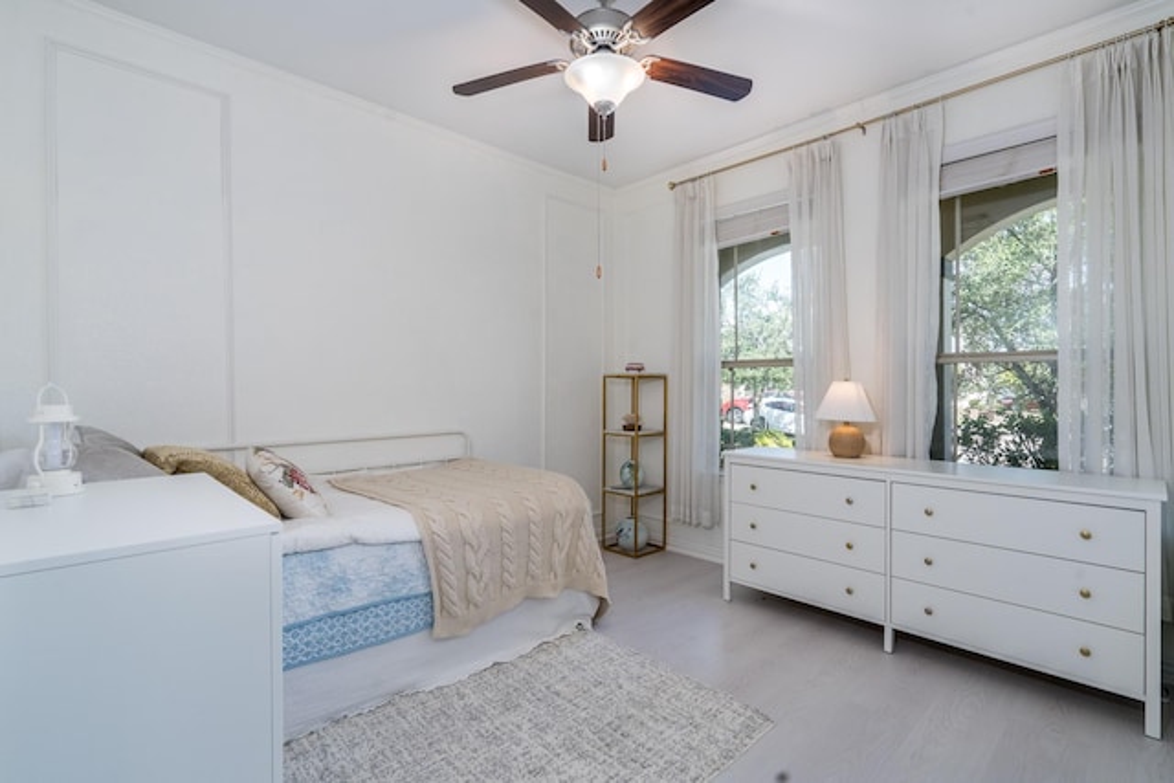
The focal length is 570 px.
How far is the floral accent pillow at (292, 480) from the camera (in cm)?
212.7
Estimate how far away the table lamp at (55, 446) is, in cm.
132.6
